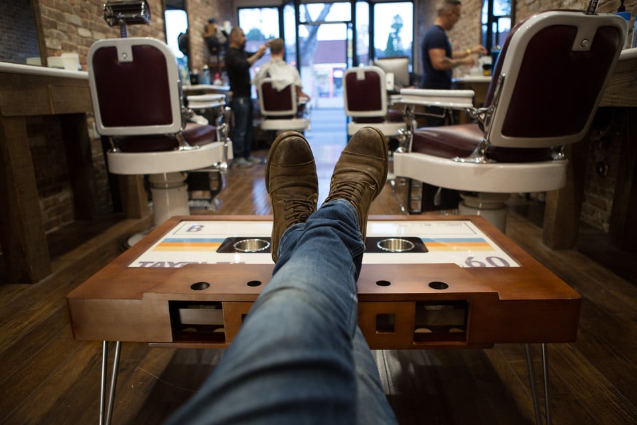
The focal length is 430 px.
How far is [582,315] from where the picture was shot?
1521mm

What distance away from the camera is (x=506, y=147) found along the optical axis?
60.9 inches

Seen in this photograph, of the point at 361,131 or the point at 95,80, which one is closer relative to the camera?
the point at 361,131

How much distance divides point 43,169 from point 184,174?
100cm

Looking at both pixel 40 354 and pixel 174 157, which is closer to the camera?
pixel 40 354

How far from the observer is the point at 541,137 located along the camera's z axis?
148cm

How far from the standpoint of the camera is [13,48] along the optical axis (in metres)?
2.31

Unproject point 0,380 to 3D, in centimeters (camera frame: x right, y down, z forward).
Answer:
(-90, 48, 121)

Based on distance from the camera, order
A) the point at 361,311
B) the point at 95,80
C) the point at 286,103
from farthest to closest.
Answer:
the point at 286,103
the point at 95,80
the point at 361,311

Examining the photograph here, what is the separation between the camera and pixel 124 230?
8.47 feet

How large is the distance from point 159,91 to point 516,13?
122 inches

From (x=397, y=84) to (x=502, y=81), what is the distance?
13.6 ft

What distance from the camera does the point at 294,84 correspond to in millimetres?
4691

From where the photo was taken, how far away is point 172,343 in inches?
33.3

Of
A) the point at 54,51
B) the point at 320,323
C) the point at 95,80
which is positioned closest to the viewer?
the point at 320,323

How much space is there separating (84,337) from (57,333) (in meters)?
0.73

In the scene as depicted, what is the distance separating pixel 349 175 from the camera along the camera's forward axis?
1.09 meters

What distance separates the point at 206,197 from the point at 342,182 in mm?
2340

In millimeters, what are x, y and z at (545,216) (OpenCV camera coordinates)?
(1182, 19, 2213)

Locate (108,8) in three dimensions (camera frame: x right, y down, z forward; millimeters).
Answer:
(-1185, -1151, 2400)

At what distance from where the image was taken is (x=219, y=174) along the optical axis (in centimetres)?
247

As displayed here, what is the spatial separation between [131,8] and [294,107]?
8.20 feet

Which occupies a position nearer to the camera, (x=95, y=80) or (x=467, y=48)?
(x=95, y=80)
